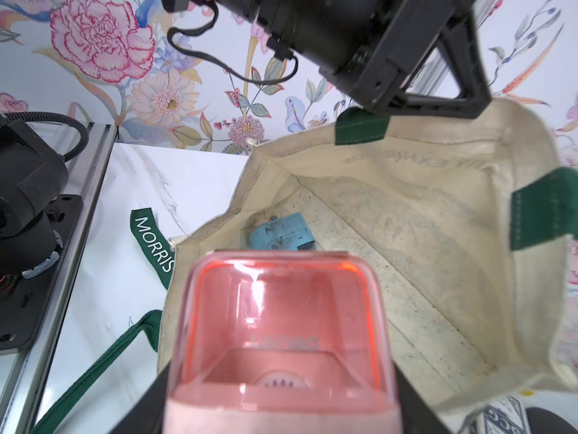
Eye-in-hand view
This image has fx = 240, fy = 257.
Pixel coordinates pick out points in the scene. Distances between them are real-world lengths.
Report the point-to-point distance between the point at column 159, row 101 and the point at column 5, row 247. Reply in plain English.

It comes to 15.0 in.

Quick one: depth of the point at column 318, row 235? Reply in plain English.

I'd say 15.4 in.

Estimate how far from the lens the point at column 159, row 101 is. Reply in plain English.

19.7 in or so.

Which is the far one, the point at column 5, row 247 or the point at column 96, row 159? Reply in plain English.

The point at column 96, row 159, by depth.

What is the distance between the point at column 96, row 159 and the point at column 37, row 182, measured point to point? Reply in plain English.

10.0 in or so.

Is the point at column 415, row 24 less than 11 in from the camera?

yes

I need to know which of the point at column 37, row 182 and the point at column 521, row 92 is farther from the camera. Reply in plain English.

The point at column 521, row 92 is further away.

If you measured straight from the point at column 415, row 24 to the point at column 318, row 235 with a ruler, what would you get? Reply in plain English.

They're about 11.7 in apart.

